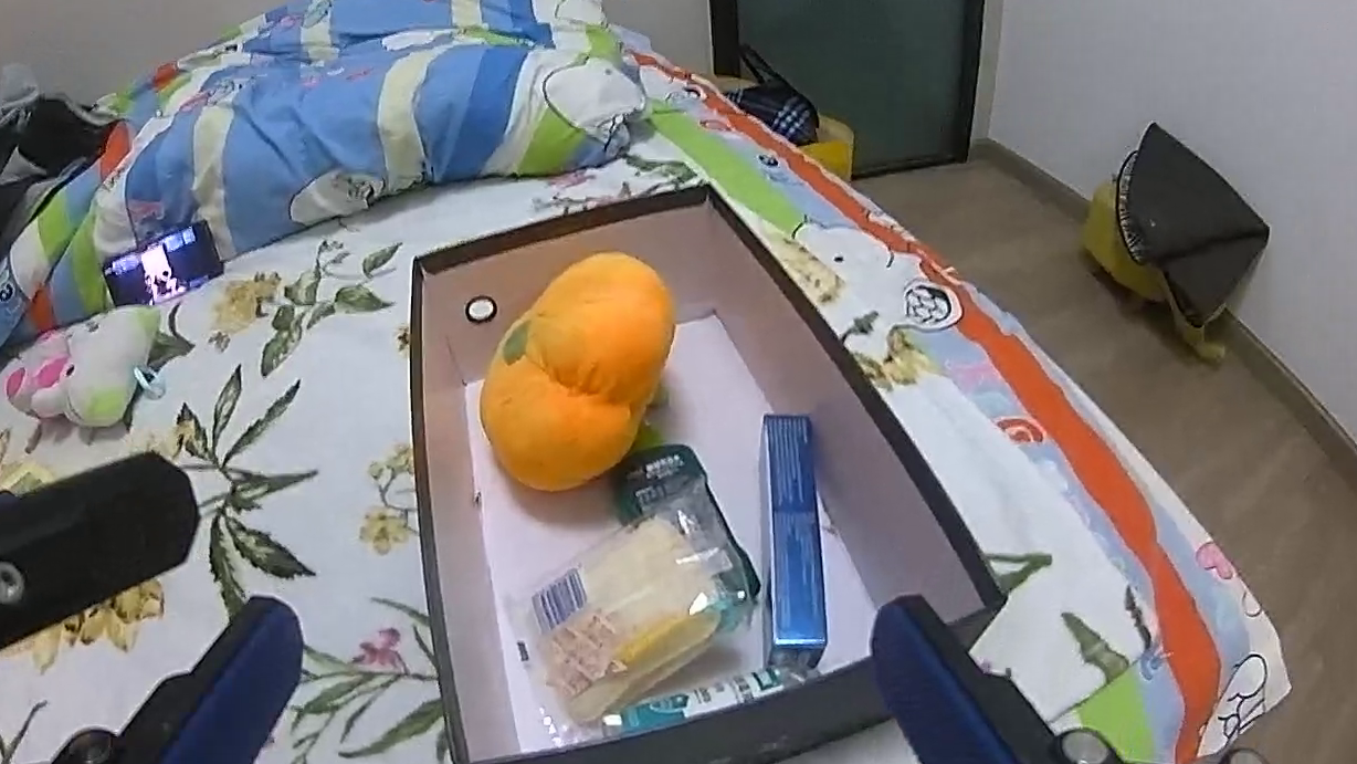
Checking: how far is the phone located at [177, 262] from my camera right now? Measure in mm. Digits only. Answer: 683
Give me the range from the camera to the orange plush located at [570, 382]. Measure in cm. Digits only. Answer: 34.6
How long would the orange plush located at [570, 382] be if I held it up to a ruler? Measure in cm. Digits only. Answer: 13.7
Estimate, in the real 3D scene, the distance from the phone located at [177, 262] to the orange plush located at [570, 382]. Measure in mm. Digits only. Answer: 608
